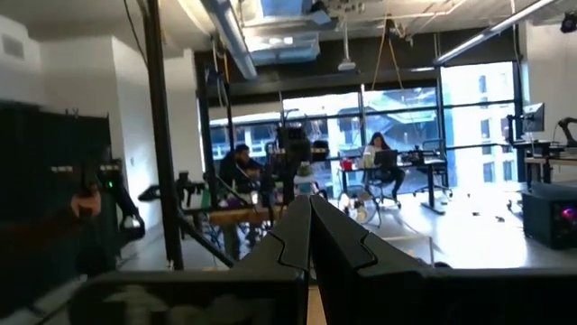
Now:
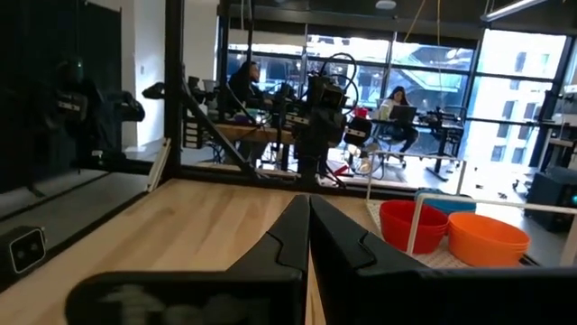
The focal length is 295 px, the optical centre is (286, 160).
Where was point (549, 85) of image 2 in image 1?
[512, 105]
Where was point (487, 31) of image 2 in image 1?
[442, 69]
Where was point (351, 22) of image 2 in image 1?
[319, 82]
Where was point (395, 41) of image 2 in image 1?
[363, 91]
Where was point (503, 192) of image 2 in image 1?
[500, 215]
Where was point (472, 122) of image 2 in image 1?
[453, 150]
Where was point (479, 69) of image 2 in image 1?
[445, 103]
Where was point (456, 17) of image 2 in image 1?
[412, 63]
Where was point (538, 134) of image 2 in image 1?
[517, 152]
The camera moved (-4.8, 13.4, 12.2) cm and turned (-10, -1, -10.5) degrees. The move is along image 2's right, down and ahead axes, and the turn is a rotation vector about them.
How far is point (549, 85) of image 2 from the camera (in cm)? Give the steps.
Match in image 1: (512, 105)
Lens distortion: small
Corrected for the turn = (512, 105) rotated by (10, 1, 10.5) degrees = (540, 94)
Disparity in x = 540 - 549 = -9 px, too small to triangulate
Depth by eye ≈ 430.9 cm
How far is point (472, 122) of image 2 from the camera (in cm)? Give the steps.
Match in image 1: (453, 150)
Lens distortion: small
Corrected for the turn = (453, 150) rotated by (10, 1, 10.5) degrees = (466, 130)
Disparity in y = 130 - 122 = 8 px, too small to triangulate
Depth by eye ≈ 452.8 cm
